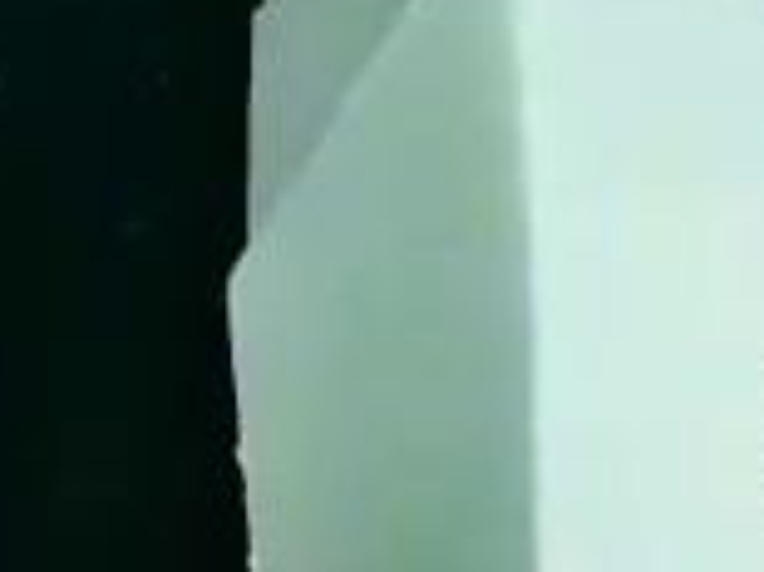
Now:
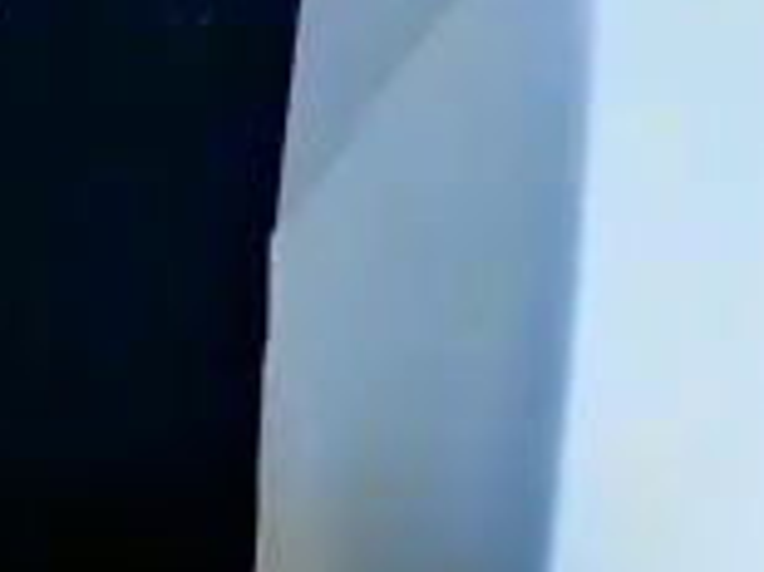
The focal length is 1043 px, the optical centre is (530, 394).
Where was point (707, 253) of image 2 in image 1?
[662, 230]
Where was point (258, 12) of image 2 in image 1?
[213, 79]
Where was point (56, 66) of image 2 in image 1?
[32, 150]
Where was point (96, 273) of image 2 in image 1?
[92, 343]
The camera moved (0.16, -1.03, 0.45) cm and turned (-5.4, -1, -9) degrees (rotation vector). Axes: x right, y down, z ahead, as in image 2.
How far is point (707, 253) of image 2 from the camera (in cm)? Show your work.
In image 1: (662, 230)
Lens distortion: small
Corrected for the turn = (662, 230) rotated by (5.4, 1, 9) degrees = (715, 152)
Parallax in y = 152 - 253 = -101 px
Pixels from centre = 152 - 394 = -242 px
Depth = (focal length * move down - pixels from centre * move ahead) / parallax = (1043 * (-1.03) - (-242) * 0.45) / (-101) = (-1074.29 - (-108.9)) / (-101) = -965.39 / (-101) = 9.6 cm
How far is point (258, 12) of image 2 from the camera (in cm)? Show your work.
In image 1: (213, 79)
Lens distortion: too large to triangulate
Estimated depth ≈ 10.6 cm
